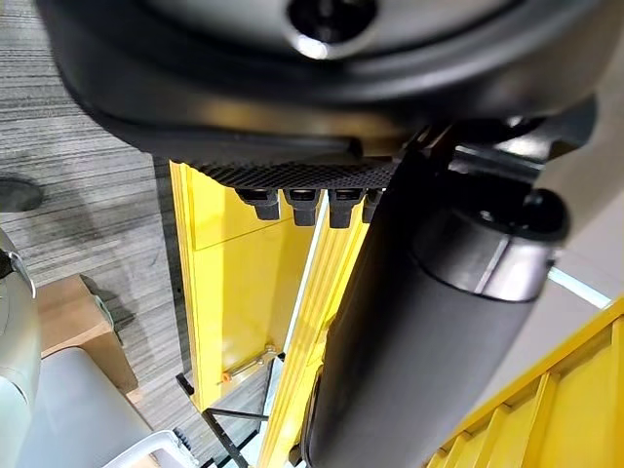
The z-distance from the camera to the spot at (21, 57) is 0.48 meters.
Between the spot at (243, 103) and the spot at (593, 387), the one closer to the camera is the spot at (243, 103).
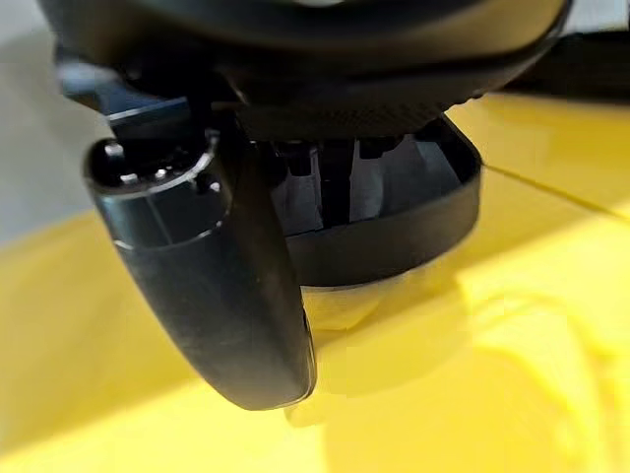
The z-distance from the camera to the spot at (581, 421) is 0.10 meters.
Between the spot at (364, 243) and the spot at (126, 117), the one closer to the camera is the spot at (126, 117).
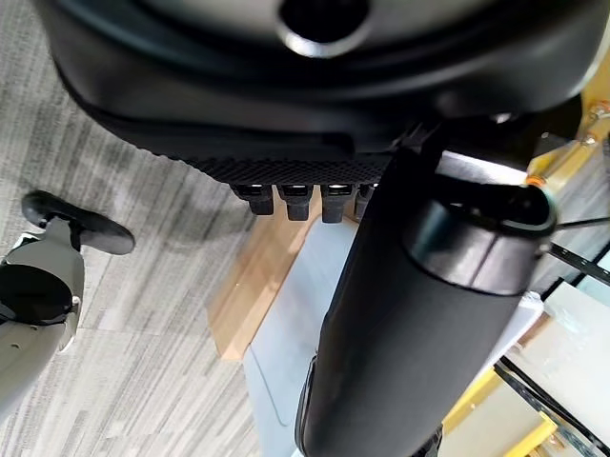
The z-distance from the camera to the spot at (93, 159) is 0.51 meters.
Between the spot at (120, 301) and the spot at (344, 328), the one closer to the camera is the spot at (344, 328).
